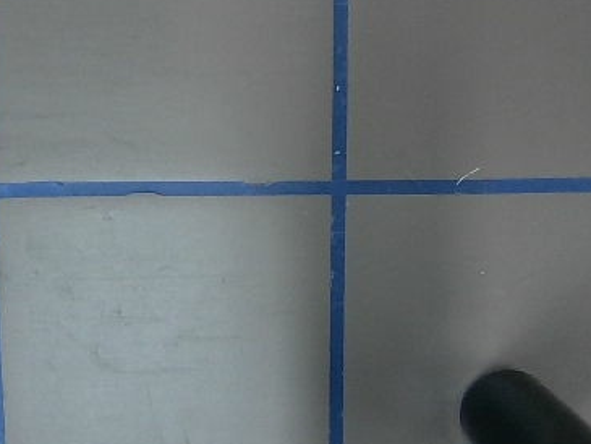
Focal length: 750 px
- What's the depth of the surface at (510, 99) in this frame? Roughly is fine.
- about 0.51 m
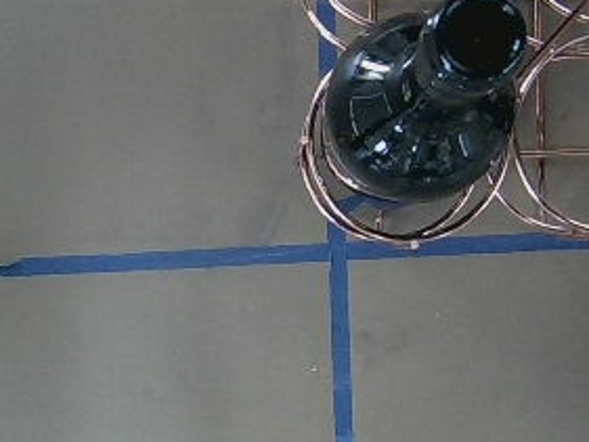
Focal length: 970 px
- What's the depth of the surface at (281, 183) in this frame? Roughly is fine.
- about 0.53 m
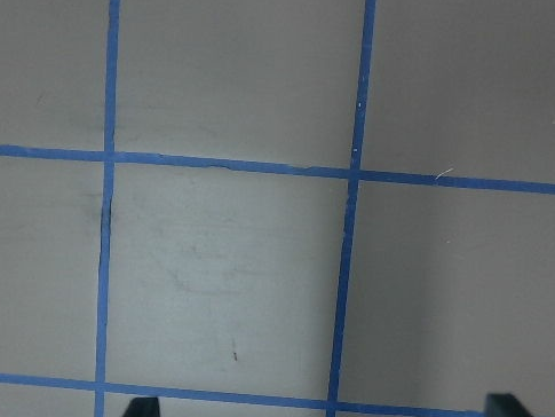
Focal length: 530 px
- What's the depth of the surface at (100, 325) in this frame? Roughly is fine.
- about 0.54 m
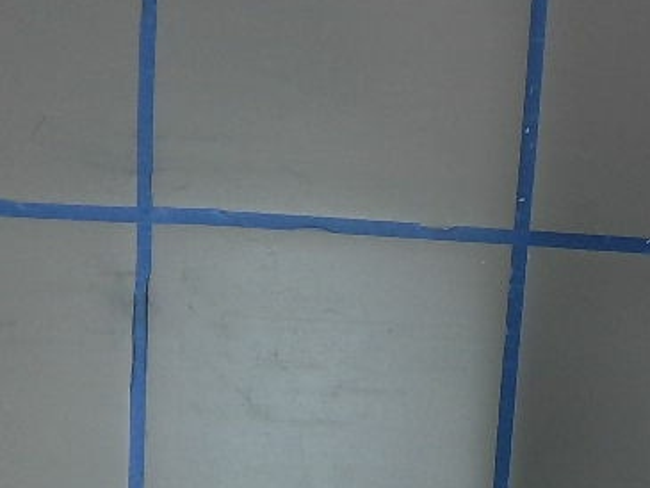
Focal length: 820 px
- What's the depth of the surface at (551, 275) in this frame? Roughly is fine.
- about 0.51 m
